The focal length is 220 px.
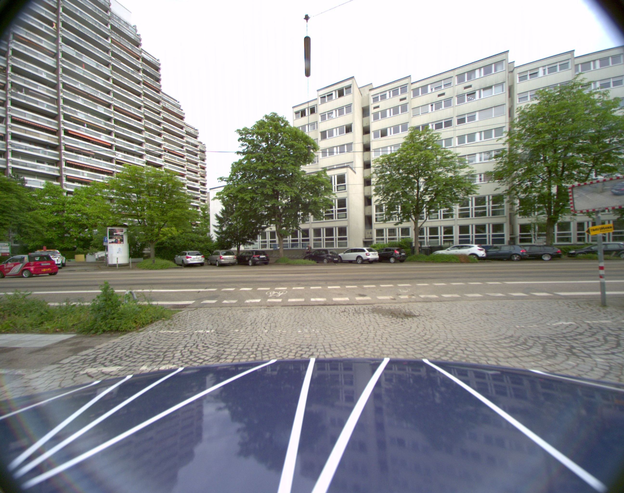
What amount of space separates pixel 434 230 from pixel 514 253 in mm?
17135

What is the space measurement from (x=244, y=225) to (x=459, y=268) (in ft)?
61.4

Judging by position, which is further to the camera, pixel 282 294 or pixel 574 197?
pixel 282 294

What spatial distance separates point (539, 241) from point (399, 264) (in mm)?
21088

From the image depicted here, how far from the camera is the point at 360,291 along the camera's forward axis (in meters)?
8.37

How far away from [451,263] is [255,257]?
55.4ft

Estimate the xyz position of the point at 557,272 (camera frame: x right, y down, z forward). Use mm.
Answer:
(13500, 1305, 12124)

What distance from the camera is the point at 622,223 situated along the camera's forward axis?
2772 centimetres

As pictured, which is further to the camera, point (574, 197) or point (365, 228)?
point (365, 228)

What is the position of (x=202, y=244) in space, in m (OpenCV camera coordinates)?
(-14.37, -0.54, 28.43)

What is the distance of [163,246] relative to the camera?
1029 inches

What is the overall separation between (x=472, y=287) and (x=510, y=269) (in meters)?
8.32

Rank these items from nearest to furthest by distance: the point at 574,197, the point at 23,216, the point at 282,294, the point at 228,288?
the point at 574,197 → the point at 282,294 → the point at 228,288 → the point at 23,216

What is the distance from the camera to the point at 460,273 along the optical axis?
42.0 feet

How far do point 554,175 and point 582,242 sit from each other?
49.5 feet

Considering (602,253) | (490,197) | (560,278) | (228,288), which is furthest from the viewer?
(490,197)

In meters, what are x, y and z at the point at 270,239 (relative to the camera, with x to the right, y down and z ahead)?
(-6.70, -1.51, 34.19)

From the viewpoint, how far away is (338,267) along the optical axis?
1864 cm

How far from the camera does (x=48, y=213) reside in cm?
3465

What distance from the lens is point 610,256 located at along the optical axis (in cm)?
1883

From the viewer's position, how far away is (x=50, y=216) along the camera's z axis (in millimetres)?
31666

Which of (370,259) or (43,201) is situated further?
(43,201)

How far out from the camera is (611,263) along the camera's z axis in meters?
16.7
